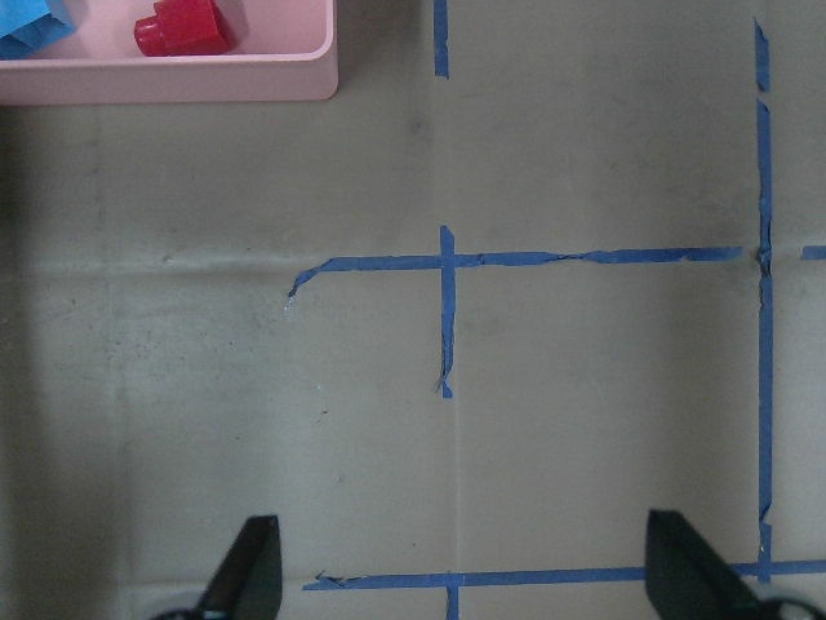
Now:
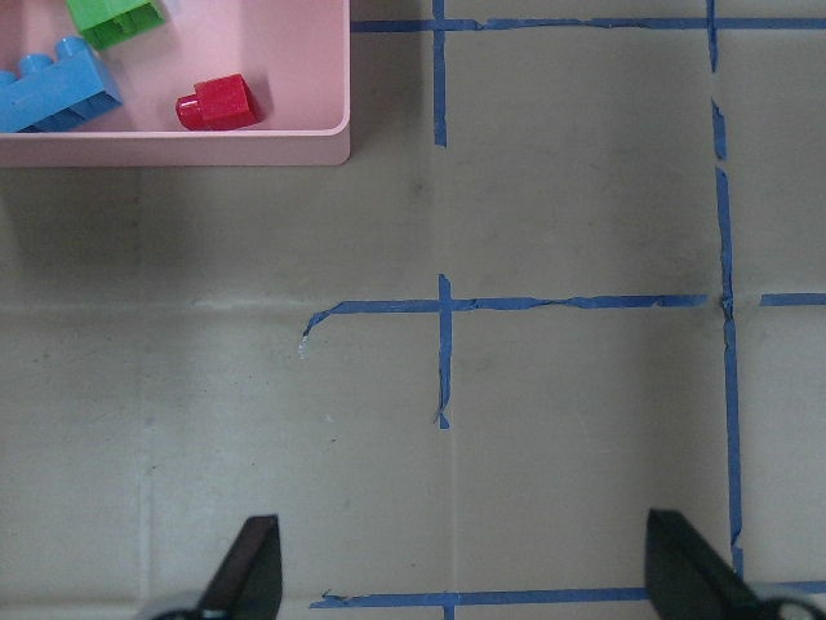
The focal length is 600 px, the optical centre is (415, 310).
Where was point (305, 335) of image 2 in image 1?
[291, 296]
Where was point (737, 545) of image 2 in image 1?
[766, 522]
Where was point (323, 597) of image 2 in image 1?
[316, 578]
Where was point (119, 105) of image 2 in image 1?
[70, 30]
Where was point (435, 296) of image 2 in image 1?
[437, 251]
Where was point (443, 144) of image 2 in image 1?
[445, 74]
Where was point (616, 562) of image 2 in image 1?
[634, 539]
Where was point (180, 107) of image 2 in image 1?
[138, 32]
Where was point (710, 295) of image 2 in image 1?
[745, 247]
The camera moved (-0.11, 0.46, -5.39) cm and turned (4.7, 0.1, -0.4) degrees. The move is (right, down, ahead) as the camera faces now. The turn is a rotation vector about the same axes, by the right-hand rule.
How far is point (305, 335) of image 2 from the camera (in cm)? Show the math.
Same point in image 1: (291, 296)
Lens distortion: small
Corrected for the turn = (291, 296) rotated by (-4.7, -0.1, 0.4) degrees = (290, 344)
Shift in x = 290 - 305 = -15 px
Pixels from centre = 290 - 415 = -125 px
Depth = (focal length * move right - pixels from centre * move ahead) / shift = (600 * (-0.11) - (-125) * (-5.39)) / (-15) = (-66 - 673.75) / (-15) = -739.75 / (-15) = 49.3 cm
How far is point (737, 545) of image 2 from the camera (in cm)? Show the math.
Same point in image 1: (766, 522)
Lens distortion: small
Corrected for the turn = (766, 522) rotated by (-4.7, -0.1, 0.4) degrees = (775, 581)
Shift in x = 775 - 737 = 38 px
Pixels from centre = 775 - 415 = 360 px
Depth = (focal length * move right - pixels from centre * move ahead) / shift = (600 * (-0.11) - 360 * (-5.39)) / 38 = (-66 - (-1940.4)) / 38 = 1874.4 / 38 = 49.3 cm
